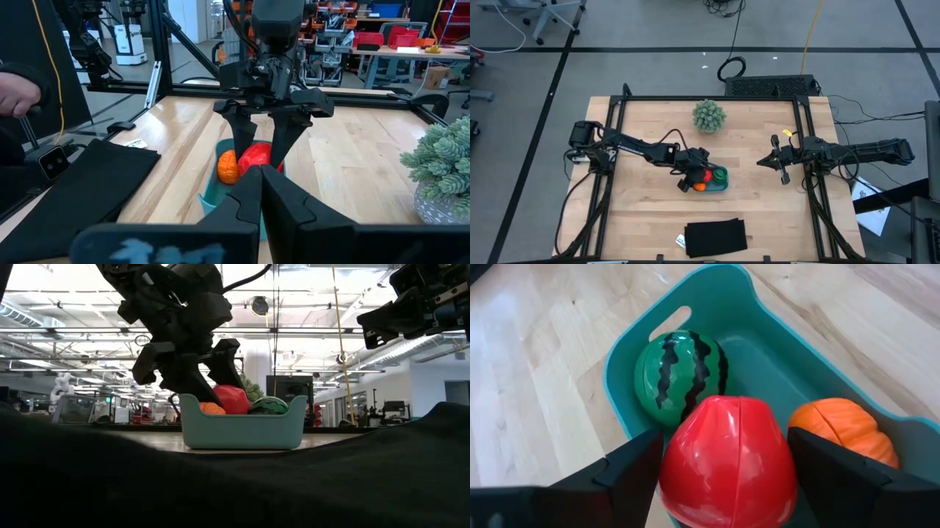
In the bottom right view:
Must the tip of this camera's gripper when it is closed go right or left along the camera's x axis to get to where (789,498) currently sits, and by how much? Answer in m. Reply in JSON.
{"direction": "right", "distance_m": 0.019}

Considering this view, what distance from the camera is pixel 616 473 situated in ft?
0.212

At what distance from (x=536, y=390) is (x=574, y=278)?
134 millimetres

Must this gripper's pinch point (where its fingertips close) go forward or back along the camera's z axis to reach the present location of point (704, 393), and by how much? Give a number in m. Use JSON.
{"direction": "forward", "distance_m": 0.018}

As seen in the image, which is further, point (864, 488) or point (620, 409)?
point (620, 409)

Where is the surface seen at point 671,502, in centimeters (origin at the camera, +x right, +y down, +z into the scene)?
(-1.3, 3.8, 8.7)

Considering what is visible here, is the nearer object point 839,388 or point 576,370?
point 839,388

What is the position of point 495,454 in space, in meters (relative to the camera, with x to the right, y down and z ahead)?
(-0.212, 0.057, 0.236)

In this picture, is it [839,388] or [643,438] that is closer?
[643,438]

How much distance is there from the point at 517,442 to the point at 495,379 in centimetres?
9.4

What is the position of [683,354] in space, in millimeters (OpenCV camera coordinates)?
(-12, -23, 125)

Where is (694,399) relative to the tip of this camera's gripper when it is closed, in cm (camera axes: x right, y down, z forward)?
(-1.7, -1.9, 1.8)

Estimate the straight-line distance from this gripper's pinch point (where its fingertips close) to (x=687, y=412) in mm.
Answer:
31

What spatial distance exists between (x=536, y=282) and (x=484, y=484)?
0.778 feet

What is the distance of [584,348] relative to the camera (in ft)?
0.767

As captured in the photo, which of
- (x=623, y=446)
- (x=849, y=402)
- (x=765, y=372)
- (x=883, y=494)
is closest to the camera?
(x=883, y=494)

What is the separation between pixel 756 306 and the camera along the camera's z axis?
0.457 feet

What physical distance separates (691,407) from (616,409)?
0.040m

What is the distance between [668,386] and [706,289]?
0.067m

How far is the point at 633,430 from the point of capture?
12.6 cm

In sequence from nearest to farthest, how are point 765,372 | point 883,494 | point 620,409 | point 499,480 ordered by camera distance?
1. point 883,494
2. point 620,409
3. point 765,372
4. point 499,480

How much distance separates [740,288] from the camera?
140 mm

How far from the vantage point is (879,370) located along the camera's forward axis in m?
0.142

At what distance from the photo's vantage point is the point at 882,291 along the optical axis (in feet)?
0.503

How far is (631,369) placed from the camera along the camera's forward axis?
147 millimetres

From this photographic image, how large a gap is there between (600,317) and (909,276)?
0.830 feet

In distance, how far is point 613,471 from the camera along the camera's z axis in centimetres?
6.6
